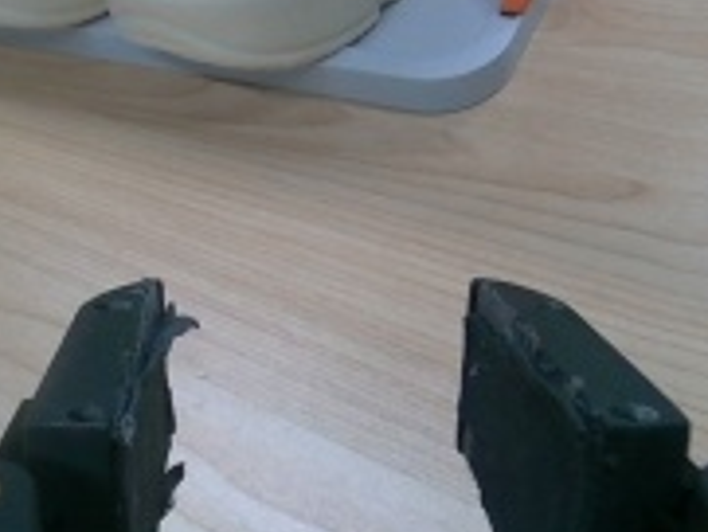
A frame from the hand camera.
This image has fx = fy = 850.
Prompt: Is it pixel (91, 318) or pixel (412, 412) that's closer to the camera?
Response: Pixel (91, 318), it seems.

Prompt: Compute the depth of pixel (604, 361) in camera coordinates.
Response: Roughly 8.4cm.

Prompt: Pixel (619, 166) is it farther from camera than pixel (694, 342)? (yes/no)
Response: yes

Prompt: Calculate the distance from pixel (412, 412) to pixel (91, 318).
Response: About 11.2cm.

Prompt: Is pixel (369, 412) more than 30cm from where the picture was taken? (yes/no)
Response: no

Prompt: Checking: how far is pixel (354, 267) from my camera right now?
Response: 21.9cm.

